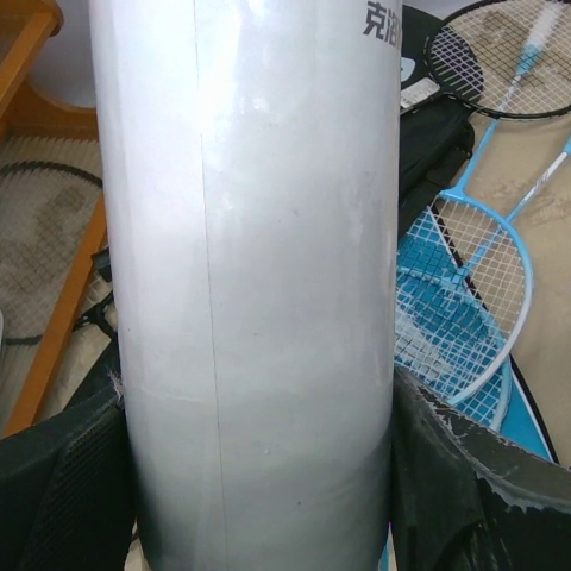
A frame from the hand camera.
**Question:** How far is it from the fingertips to the white tube at column 248, row 88, in centimeters? No need to be exact. Format: JSON
**Answer:** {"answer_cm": 9}

